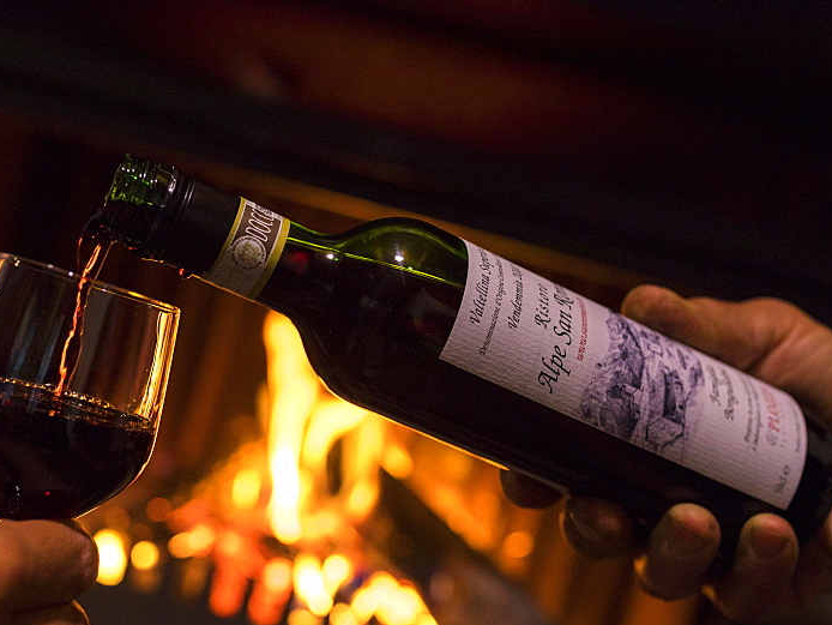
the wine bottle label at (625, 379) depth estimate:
371 millimetres
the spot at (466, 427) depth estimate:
382 millimetres
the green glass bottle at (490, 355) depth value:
362 millimetres
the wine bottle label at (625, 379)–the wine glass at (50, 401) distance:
174 millimetres
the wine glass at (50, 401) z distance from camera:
345 millimetres
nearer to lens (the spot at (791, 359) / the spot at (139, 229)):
the spot at (139, 229)
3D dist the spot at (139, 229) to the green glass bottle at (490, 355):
112 millimetres
